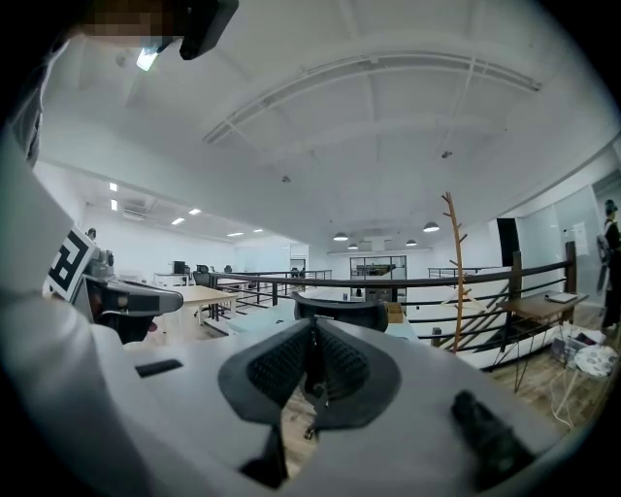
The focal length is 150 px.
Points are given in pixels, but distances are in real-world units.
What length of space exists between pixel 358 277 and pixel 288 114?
24.930 feet

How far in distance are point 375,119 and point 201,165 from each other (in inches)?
132.75

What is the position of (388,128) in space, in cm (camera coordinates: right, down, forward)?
(148.0, -233.8, 221.4)

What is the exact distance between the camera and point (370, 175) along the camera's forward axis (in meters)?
3.696

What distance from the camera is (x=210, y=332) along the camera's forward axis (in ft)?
6.772

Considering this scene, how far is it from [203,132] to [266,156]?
1.480 m

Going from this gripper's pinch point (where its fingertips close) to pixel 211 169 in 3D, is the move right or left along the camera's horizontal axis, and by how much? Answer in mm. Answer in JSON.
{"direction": "left", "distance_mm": 2020}

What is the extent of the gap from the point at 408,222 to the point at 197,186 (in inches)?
306.47

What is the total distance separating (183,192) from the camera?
77.99 inches

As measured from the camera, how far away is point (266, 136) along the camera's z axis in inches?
99.04

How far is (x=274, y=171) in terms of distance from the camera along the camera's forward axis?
12.060ft

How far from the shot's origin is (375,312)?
41.2cm

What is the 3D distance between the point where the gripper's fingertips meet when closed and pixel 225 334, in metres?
2.784

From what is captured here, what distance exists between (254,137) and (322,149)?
1498 millimetres

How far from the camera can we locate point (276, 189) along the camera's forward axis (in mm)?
4118

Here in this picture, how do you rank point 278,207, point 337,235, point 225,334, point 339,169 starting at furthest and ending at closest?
point 337,235, point 278,207, point 339,169, point 225,334

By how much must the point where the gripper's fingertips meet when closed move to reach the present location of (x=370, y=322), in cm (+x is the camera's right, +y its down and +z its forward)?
(18.5, 18.0, 30.4)

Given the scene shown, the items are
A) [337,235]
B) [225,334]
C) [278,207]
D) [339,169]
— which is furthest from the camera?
[337,235]

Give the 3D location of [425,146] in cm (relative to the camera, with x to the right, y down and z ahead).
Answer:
(252.5, -228.8, 241.3)

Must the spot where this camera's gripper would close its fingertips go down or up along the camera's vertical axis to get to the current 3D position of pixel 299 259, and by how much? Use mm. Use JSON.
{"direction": "down", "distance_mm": 510}

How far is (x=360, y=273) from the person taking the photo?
308.71 inches

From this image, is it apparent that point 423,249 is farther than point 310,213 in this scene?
Yes

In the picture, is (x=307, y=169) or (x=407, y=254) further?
(x=407, y=254)

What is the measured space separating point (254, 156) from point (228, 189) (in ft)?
3.446

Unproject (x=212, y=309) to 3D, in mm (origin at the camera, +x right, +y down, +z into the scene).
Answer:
(-2044, 1242, 2504)

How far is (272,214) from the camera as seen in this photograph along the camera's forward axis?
4151 mm

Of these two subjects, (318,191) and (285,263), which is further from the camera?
(285,263)
